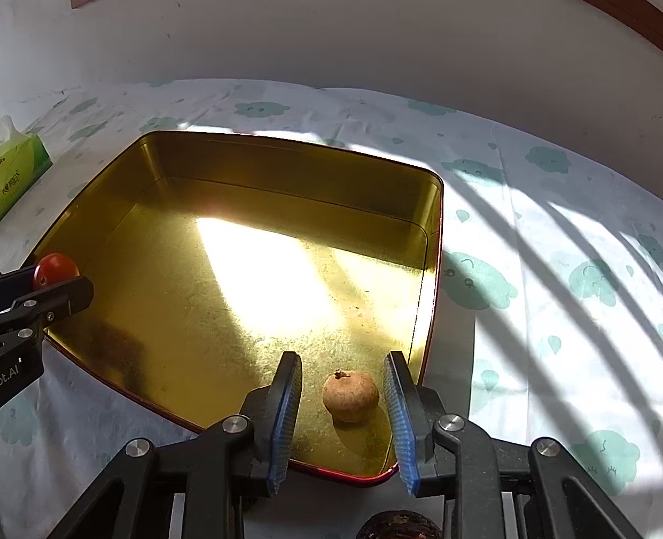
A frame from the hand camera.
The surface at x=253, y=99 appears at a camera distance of 361 millimetres.
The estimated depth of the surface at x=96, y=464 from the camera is 120 millimetres.
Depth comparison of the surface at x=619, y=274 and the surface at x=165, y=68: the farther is the surface at x=165, y=68.
